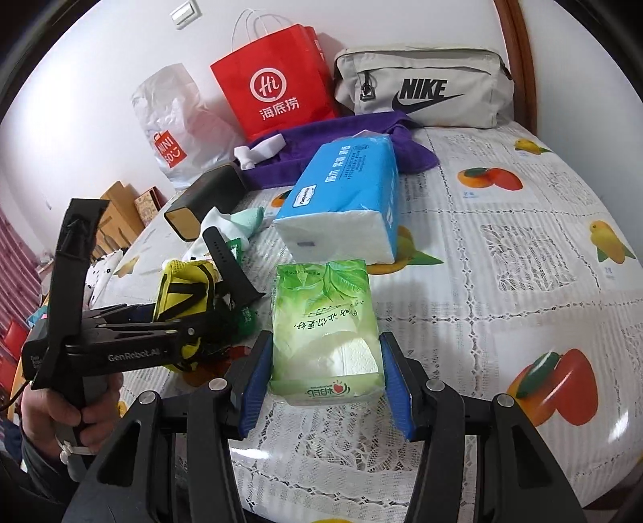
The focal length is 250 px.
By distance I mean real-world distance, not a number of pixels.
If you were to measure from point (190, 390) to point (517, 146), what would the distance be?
1.749 feet

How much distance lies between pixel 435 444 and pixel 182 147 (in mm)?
651

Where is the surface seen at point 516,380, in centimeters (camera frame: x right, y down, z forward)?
(11.2, 6.3, 10.4)

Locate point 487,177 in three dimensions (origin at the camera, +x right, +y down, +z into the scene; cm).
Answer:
(19.2, -11.5, 23.5)

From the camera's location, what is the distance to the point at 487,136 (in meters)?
0.313

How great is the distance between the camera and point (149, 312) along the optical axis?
7.72 inches

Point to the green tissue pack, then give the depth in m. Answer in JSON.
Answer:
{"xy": [325, 322], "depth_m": 0.109}

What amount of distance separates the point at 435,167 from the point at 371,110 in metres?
0.234

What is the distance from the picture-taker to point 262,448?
4.91 inches

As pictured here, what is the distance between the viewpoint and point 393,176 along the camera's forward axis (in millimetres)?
224

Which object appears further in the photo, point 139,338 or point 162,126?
point 162,126

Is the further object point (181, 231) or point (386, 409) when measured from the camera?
point (181, 231)

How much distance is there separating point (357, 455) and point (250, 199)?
0.363 m

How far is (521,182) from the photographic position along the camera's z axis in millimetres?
213

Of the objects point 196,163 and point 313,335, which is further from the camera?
point 196,163

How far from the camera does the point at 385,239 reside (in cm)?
17.7

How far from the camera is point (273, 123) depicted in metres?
0.491

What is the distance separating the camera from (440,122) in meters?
0.370
